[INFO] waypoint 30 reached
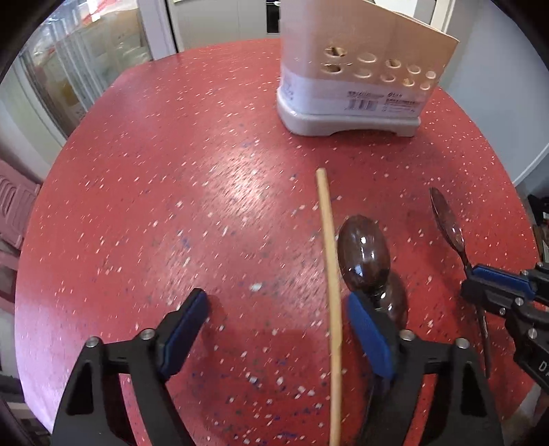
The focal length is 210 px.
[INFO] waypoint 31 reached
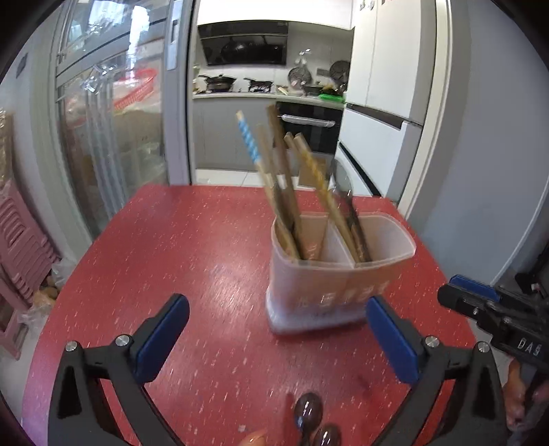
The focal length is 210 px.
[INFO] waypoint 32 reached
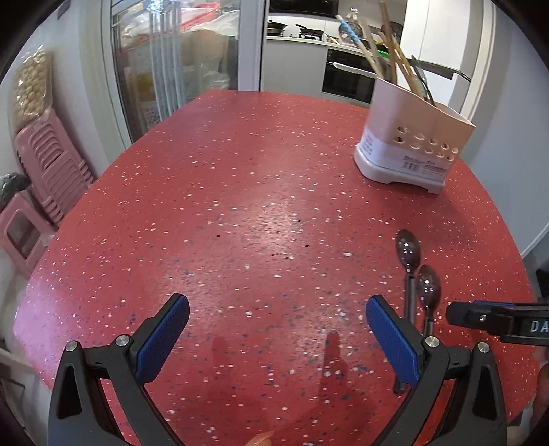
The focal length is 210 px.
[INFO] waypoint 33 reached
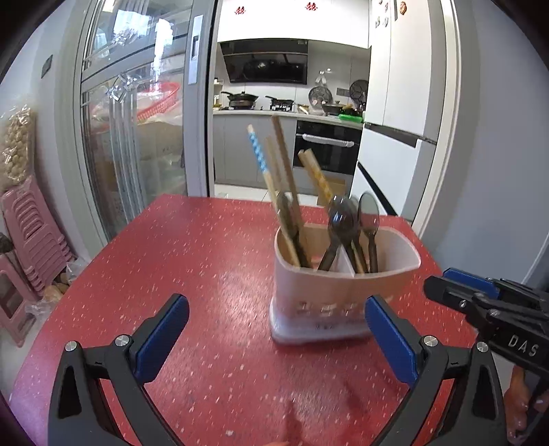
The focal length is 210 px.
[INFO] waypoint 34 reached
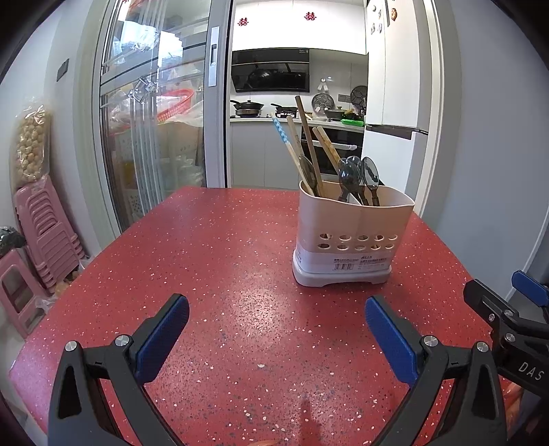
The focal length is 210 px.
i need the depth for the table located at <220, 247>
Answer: 14.7 inches
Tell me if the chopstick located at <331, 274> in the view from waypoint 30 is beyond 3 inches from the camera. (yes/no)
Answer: yes
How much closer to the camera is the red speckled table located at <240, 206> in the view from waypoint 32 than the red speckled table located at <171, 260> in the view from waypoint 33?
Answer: 6.0 inches
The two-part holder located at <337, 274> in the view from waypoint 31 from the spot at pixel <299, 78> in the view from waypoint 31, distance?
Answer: 92.7 inches
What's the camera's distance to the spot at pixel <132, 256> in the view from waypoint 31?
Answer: 13.1 inches
